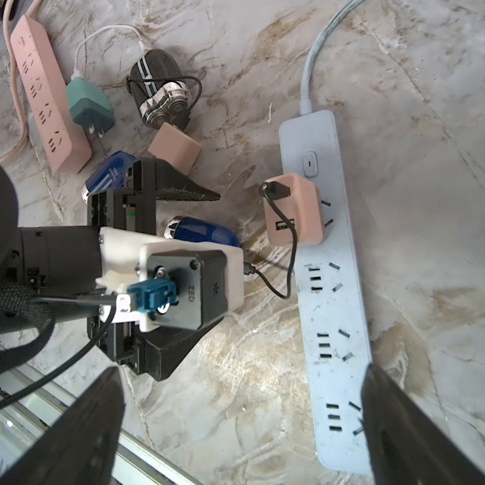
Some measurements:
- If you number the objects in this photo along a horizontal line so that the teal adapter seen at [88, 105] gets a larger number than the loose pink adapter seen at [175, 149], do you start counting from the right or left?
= right
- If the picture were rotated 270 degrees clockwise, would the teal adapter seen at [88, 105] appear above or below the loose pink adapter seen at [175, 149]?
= below
